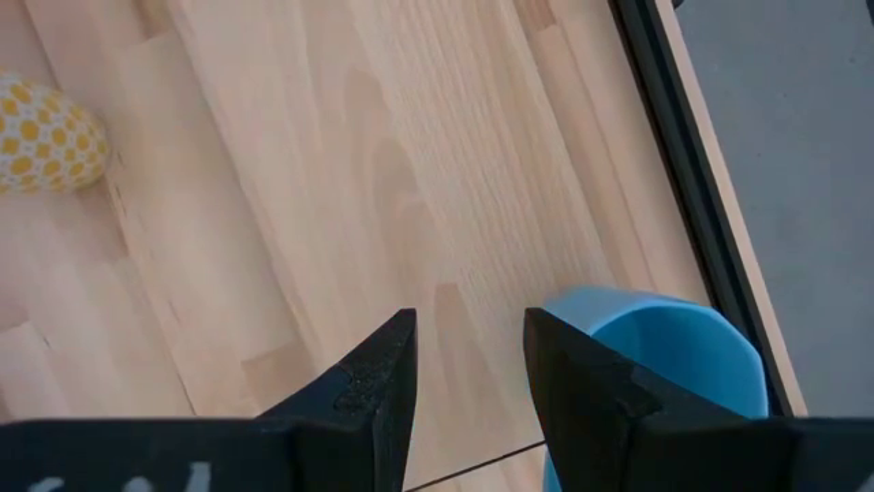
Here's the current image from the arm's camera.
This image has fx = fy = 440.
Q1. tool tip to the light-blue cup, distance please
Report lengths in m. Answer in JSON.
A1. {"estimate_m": 0.169}

